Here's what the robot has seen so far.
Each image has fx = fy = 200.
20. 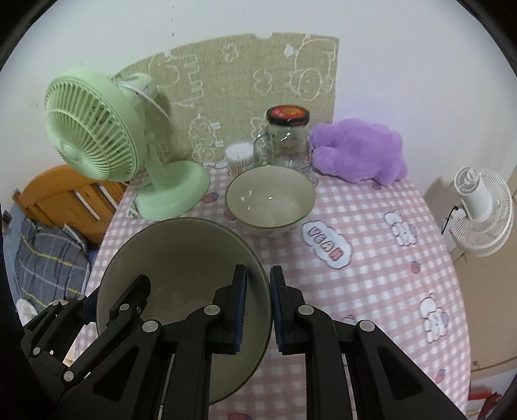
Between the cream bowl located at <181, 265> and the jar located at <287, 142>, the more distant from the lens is the jar.
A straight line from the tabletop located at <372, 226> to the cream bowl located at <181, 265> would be 0.30 metres long.
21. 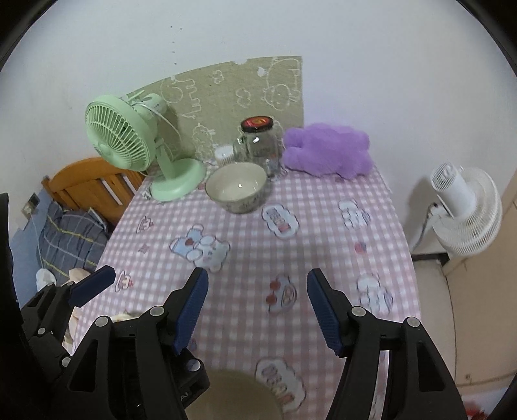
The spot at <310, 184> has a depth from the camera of 0.45 metres.
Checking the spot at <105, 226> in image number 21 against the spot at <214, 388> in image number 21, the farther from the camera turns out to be the spot at <105, 226> in image number 21.
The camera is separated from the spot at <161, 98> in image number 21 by 0.38 metres.
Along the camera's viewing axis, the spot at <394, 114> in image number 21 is 0.38 metres out.
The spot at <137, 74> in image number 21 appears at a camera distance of 0.36 metres.
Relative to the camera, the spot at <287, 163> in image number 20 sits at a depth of 0.33 metres.
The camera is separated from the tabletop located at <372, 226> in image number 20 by 0.30 metres.
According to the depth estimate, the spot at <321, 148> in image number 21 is 0.42 metres from the camera.
